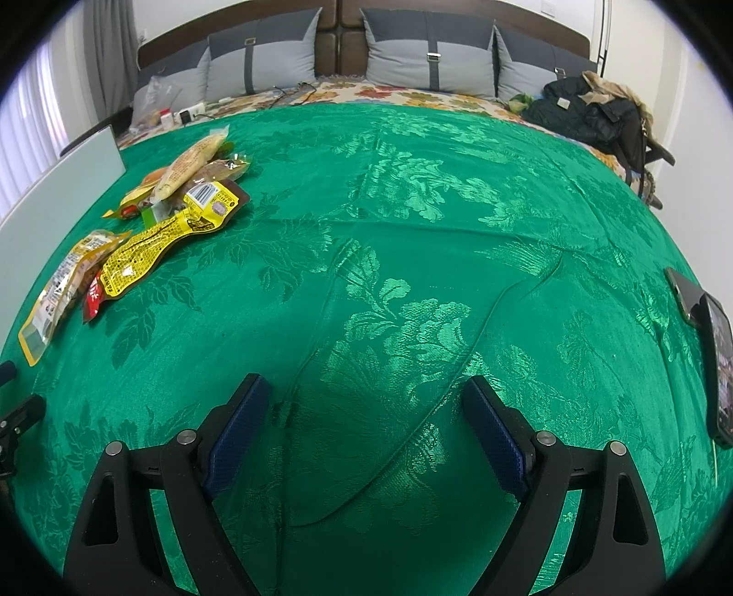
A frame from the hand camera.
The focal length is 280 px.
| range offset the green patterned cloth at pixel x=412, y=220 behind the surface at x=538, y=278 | 3.3 centimeters |
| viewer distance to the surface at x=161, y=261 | 17.5 centimeters |
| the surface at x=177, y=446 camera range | 6.1 centimeters |
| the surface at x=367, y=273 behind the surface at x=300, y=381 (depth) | 3.9 centimeters |
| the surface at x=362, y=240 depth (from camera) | 18.0 centimeters |
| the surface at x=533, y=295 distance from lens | 15.1 centimeters |
